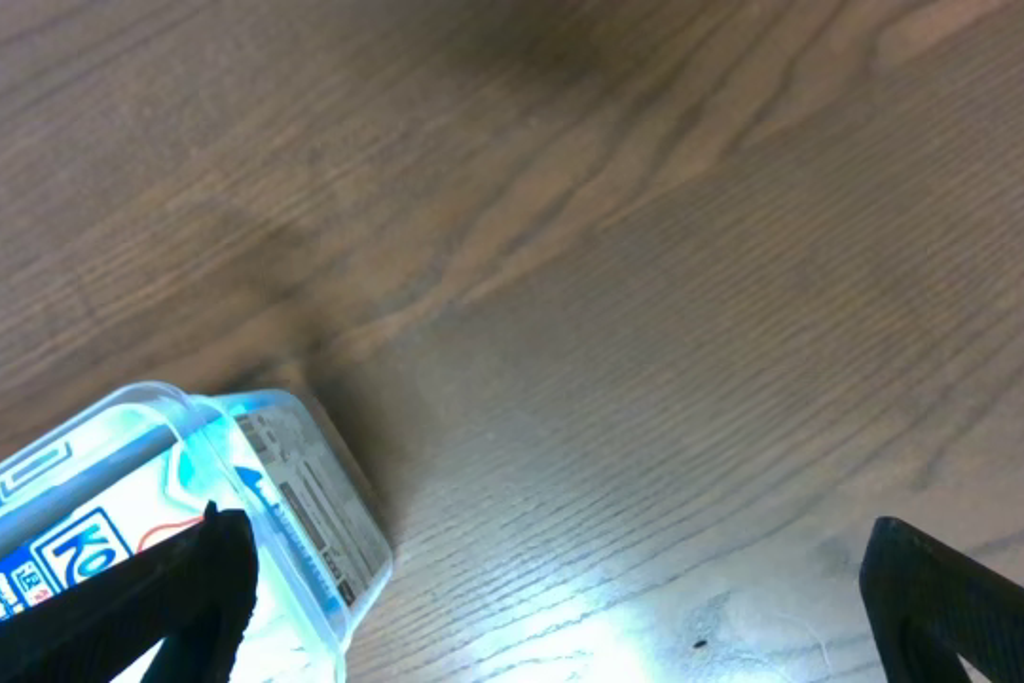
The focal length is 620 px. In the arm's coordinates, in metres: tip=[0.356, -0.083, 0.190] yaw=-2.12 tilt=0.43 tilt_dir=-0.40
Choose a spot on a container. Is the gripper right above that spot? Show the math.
Container: at (160, 452)
Going straight down, the gripper lands at: (587, 412)
Gap right in the picture ≈ -0.197 m
Gap up in the picture ≈ -0.019 m
Picture right, in the arm's axes = (cos(yaw), sin(yaw)) = (cos(-2.12), sin(-2.12)) = (-0.522, -0.853)
Picture up, in the arm's axes = (-sin(yaw), cos(yaw)) = (0.853, -0.522)
Move = gap right × picture right + gap up × picture up = -0.197 × (-0.522, -0.853) + (-0.019) × (0.853, -0.522) = (0.087, 0.178) m
Goal = tip + move = (0.356, -0.083) + (0.087, 0.178) = (0.443, 0.095) m
Length of the move = √(0.087² + 0.178²) = 0.198 m
Lined up (within 0.02 m)? 0.198 ≥ 0.02, so no
